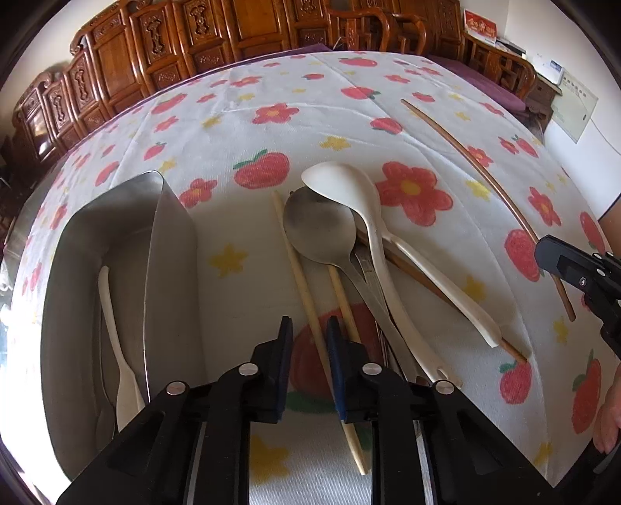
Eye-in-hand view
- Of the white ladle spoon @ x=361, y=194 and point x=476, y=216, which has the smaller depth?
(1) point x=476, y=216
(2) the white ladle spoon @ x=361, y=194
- 2
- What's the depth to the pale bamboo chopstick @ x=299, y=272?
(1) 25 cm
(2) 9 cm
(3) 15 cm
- 3
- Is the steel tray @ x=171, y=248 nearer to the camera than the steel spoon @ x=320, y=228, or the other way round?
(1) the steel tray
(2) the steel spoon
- 1
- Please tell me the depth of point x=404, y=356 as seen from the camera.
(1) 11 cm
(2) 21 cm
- 1
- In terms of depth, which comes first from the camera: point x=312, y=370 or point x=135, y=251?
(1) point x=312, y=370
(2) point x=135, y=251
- 1
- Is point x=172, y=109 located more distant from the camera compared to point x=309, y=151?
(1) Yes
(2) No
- 1
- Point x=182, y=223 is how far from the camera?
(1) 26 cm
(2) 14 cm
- 2
